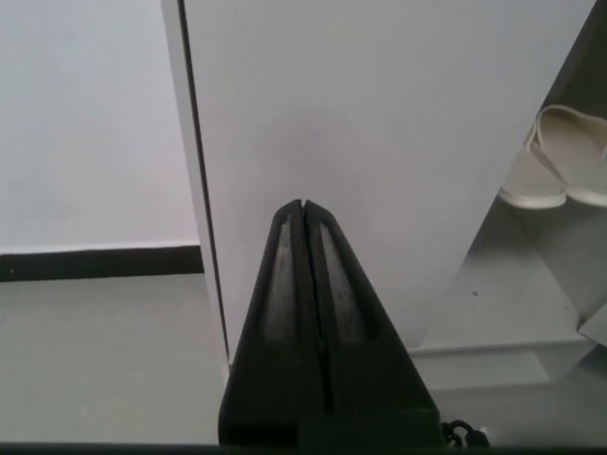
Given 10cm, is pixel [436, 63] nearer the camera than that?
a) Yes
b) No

b

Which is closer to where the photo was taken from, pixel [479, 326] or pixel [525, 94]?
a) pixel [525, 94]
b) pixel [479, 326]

a

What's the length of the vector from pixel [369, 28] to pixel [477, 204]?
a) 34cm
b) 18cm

b

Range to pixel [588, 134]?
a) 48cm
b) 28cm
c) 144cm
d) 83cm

a

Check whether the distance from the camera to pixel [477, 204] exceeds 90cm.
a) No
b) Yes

a

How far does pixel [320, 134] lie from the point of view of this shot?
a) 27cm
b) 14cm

a

